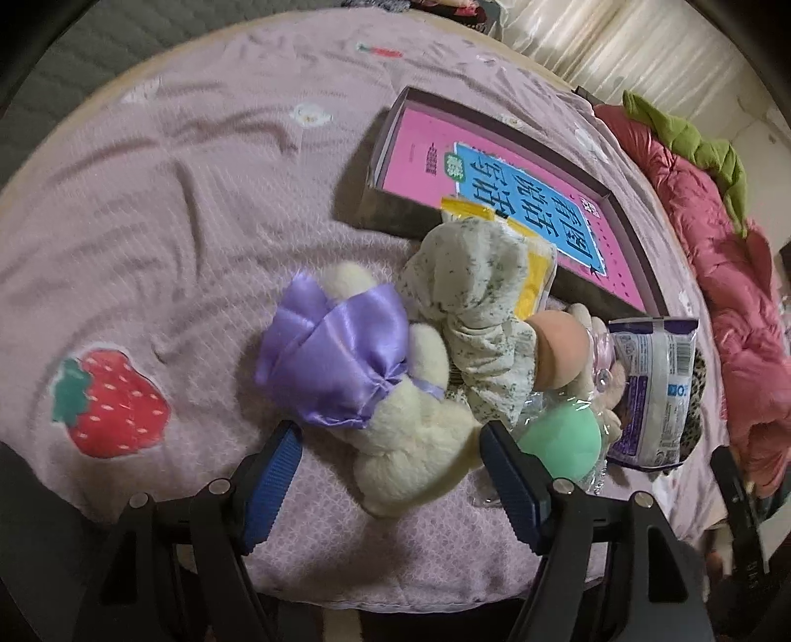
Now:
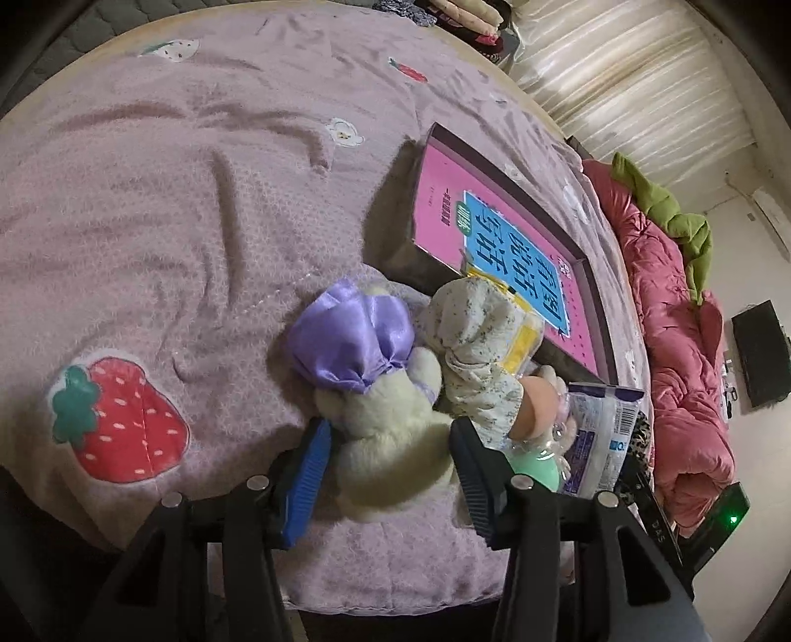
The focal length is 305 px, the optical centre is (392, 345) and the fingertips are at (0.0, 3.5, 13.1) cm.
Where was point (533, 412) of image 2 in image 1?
[548, 348]
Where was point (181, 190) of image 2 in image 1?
[152, 200]
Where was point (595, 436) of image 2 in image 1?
[648, 381]
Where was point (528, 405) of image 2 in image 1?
[544, 345]
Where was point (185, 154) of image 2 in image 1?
[153, 171]
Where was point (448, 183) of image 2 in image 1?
[433, 138]
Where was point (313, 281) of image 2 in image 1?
[273, 245]
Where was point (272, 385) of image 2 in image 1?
[231, 352]
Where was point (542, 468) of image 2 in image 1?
[577, 420]
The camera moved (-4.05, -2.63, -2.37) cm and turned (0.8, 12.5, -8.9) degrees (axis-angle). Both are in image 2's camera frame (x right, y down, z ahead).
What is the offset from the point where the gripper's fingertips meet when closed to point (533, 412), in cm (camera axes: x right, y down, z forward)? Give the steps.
Match in image 1: (548, 348)
Lens distortion: small
With the camera's turn undone = (548, 348) rotated by (-0.8, -12.5, 8.9) degrees = (469, 369)
Parallax in x = 469 − 533 = -64 px
Pixels from centre = 469 − 392 = 77 px
Depth = (focal length × move right − pixels from centre × move ahead) / parallax = (305 × (-4.05) − 77 × (-2.37)) / (-64) = (-1235.25 − (-182.49)) / (-64) = -1052.76 / (-64) = 16.4 cm
Right of the camera ≈ 8.4 cm
Down from the camera ≈ 4.0 cm
Offset = (right, down, depth) − fingertips = (8.4, 4.0, 16.4) − (0.0, 3.5, 13.1) = (8.4, 0.5, 3.3) cm
If I closed now, would that point be between the fingertips? no
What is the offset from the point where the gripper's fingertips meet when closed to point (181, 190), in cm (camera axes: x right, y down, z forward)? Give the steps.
Match in image 1: (152, 200)
Lens distortion: too large to triangulate
Estimated depth ≈ 11.7 cm
Right of the camera ≈ -11.2 cm
Down from the camera ≈ -8.3 cm
Offset = (right, down, depth) − fingertips = (-11.2, -8.3, 11.7) − (0.0, 3.5, 13.1) = (-11.2, -11.8, -1.4) cm
If I closed now, would that point be between the fingertips? no
